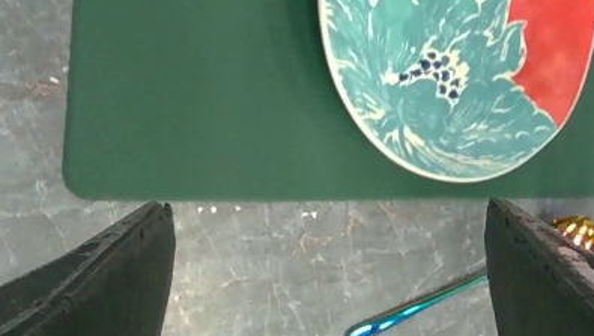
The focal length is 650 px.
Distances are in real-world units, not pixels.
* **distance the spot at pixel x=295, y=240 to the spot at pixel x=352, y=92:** 9 cm.
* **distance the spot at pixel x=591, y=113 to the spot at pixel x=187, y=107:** 31 cm.
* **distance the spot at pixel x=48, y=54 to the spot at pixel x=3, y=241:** 9 cm.
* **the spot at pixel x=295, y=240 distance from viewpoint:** 37 cm.
